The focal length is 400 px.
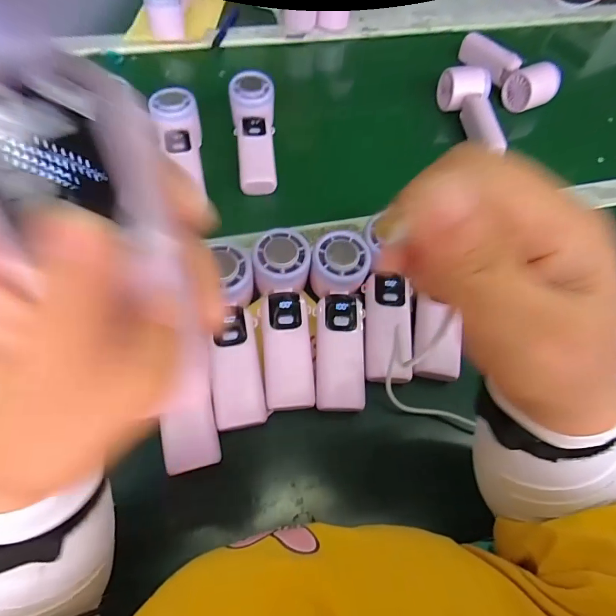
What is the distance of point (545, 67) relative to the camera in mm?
566

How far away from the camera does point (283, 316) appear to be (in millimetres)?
360

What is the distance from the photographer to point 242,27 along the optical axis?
0.666 meters

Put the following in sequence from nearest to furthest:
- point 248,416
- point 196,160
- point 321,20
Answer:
point 248,416 → point 196,160 → point 321,20

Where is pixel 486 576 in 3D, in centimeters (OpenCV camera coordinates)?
(9.6, 14.4, 21.3)

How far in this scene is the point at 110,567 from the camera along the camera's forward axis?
26.5cm

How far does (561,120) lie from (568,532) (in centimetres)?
145.9

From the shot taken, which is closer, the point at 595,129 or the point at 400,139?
the point at 400,139

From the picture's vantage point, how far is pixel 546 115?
1.302 m

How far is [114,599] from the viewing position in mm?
264

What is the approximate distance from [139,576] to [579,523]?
28.2 centimetres

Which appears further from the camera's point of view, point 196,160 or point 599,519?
point 196,160

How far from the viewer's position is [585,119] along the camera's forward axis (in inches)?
47.96

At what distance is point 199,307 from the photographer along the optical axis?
5.03 inches

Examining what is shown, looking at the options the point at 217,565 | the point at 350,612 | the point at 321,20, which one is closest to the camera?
the point at 350,612

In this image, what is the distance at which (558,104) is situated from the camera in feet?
4.194

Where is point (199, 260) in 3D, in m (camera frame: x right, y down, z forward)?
(-0.034, -0.015, 0.124)

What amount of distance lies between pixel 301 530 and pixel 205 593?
0.070 metres

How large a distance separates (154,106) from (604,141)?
4.352ft

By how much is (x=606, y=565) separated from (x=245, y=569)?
0.182 m

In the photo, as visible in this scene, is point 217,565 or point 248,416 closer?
point 217,565

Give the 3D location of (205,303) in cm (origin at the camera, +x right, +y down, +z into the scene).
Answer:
(-3.4, -0.1, 13.1)

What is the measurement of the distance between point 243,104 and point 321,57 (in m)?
0.315
